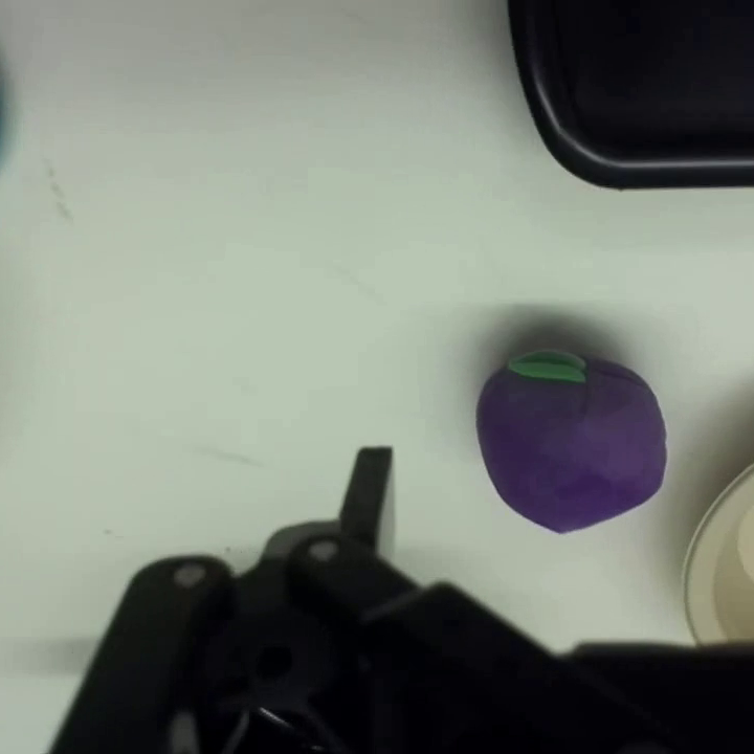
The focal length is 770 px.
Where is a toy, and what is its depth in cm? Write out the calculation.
Position in the image: (570, 422)
Edge pixels: (486, 464), (658, 407)
Size in the image = sqrt((658 - 486)^2 + (464 - 407)^2) = 181 px
Actual size ≈ 7.0 cm
Distance = focal length * actual size / size in the image = 770 * 7.0 / 181 = 29.8 cm
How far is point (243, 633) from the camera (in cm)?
11.1
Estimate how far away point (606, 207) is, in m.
0.315
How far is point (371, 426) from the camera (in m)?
0.356
